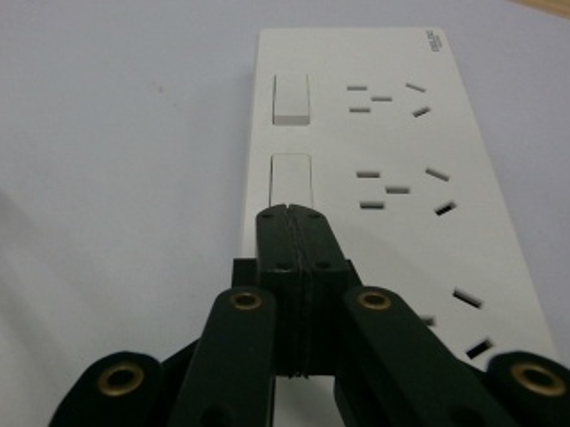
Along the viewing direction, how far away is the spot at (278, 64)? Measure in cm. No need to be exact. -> 17 cm
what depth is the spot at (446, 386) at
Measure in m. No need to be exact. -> 0.05 m
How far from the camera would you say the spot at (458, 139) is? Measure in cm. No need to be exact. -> 14 cm
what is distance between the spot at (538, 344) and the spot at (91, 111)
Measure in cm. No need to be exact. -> 20 cm
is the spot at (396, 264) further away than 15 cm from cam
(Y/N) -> N
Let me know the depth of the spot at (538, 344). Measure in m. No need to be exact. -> 0.11 m
